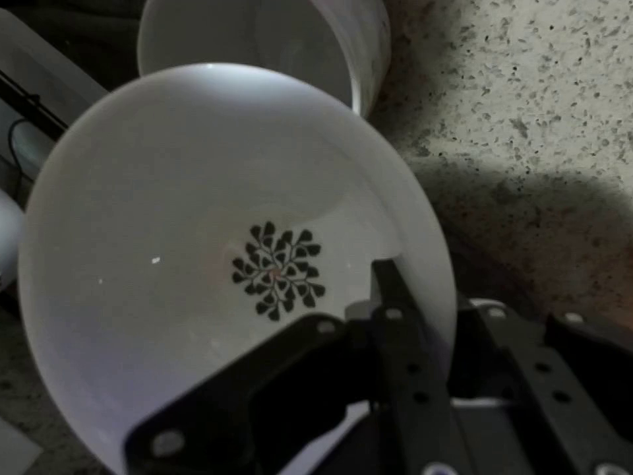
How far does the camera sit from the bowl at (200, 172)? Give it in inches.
7.0 in

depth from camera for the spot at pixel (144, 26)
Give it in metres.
0.206 m

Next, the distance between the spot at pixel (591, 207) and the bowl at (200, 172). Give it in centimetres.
22.8 cm

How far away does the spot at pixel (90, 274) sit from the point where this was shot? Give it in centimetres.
18.1 cm

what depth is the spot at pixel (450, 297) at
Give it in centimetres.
13.5 cm

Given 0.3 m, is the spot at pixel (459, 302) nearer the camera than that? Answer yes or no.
Yes

